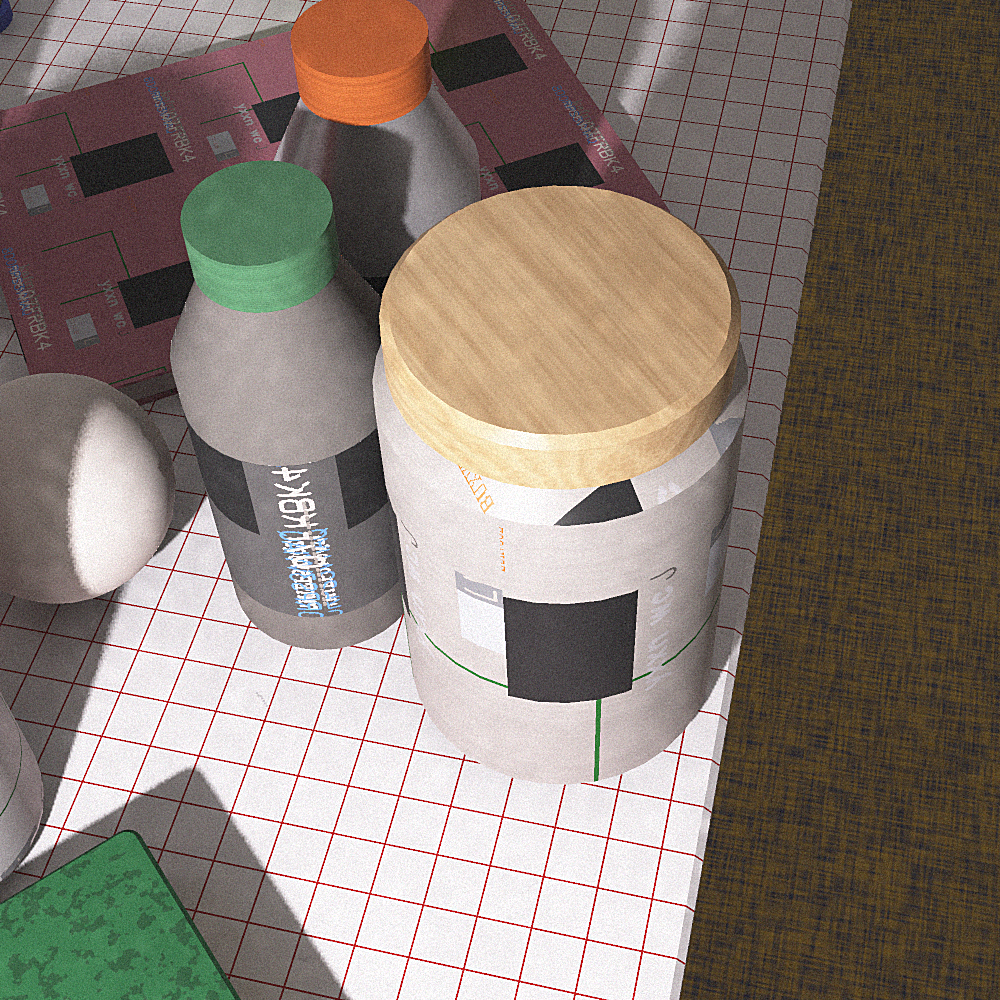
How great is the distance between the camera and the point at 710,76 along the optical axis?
1.761 feet

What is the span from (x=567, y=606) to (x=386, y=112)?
118 millimetres

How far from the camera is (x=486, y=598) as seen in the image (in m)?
0.32

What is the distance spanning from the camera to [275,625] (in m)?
0.41

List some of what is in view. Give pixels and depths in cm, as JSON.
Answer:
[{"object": "jar", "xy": [561, 474], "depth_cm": 29.0}]

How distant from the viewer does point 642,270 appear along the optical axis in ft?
1.01

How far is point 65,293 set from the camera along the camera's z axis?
0.47 m

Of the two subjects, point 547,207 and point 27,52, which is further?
point 27,52

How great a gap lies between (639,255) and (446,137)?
0.08m

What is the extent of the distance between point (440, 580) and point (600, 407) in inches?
2.35

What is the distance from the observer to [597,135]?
1.660 feet

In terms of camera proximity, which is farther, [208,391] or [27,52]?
[27,52]

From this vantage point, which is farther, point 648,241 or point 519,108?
point 519,108

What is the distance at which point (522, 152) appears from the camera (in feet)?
1.65

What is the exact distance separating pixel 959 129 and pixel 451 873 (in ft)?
4.41

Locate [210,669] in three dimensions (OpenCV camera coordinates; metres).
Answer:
(-0.071, 0.042, 0.407)

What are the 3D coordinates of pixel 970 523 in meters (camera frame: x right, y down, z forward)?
(0.368, 0.018, 1.288)

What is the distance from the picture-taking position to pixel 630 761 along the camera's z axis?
37.7 cm
